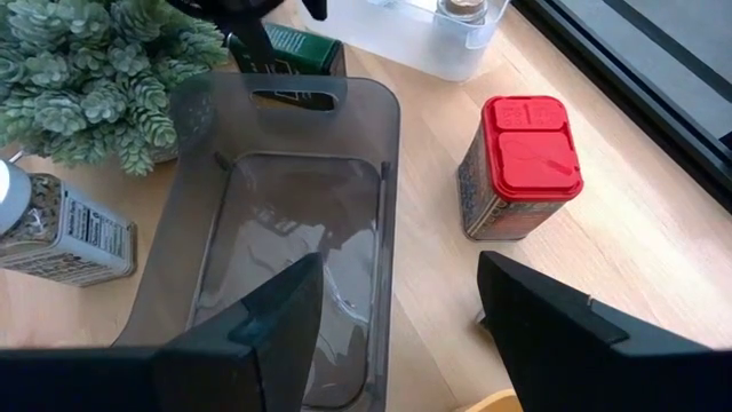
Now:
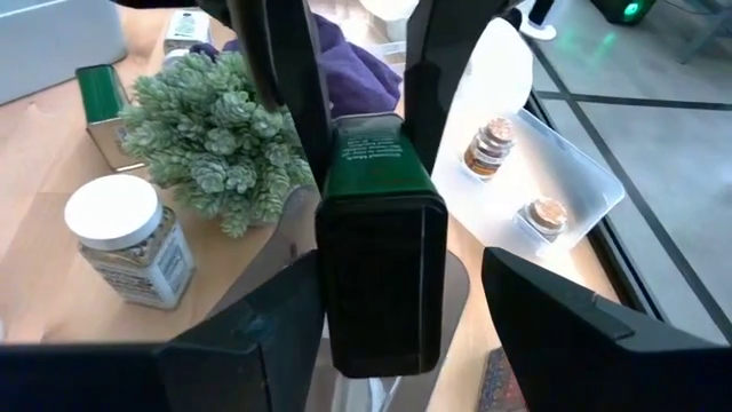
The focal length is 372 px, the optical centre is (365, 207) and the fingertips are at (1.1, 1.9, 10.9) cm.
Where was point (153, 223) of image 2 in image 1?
[22, 194]
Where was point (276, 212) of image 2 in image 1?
[166, 131]
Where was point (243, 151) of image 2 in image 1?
[93, 74]
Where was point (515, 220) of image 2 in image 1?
[435, 21]
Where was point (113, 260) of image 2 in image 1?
[13, 250]
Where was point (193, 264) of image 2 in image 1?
[127, 221]
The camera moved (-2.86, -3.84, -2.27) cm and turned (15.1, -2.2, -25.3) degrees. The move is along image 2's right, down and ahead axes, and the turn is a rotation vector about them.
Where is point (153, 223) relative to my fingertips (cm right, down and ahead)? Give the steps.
In image 1: (22, 194)
Lens distortion: small
Corrected for the turn = (22, 194) rotated by (-15.1, 2.2, 25.3) degrees = (71, 153)
Disparity in x = 71 - 153 = -82 px
Pixels from centre = 71 - 365 = -294 px
Depth = (focal length · move right - pixels from centre · move ahead) / disparity = (372 · (-2.86) - (-294) · (-2.27)) / (-82) = (-1063.92 - 667.38) / (-82) = -1731.3 / (-82) = 21.1 cm
Right of the camera = (x - centre x) · depth / focal length = (153 - 365) · 21.1 / 372 = -12.0 cm
Down from the camera = (y - centre y) · depth / focal length = (223 - 207) · 21.1 / 372 = 0.9 cm
Offset = (right, down, depth) - fingertips = (-12.0, 0.9, 21.1) - (1.1, 1.9, 10.9) = (-13.1, -1.0, 10.2) cm
If I closed now, would that point be between the fingertips? no
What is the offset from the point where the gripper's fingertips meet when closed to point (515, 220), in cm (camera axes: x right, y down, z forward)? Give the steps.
In image 1: (435, 21)
Lens distortion: small
Corrected for the turn = (435, 21) rotated by (-15.1, 2.2, 25.3) degrees = (491, 173)
Disparity in y = 173 - 220 = -47 px
Pixels from centre = 173 - 207 = -34 px
Depth = (focal length · move down - pixels from centre · move ahead) / disparity = (372 · (-3.84) - (-34) · (-2.27)) / (-47) = (-1428.48 - 77.18) / (-47) = -1505.66 / (-47) = 32.0 cm
Right of the camera = (x - centre x) · depth / focal length = (515 - 365) · 32.0 / 372 = 12.9 cm
Down from the camera = (y - centre y) · depth / focal length = (220 - 207) · 32.0 / 372 = 1.1 cm
Offset = (right, down, depth) - fingertips = (12.9, 1.1, 32.0) - (1.1, 1.9, 10.9) = (11.8, -0.8, 21.1) cm
If I closed now, would that point be between the fingertips? no
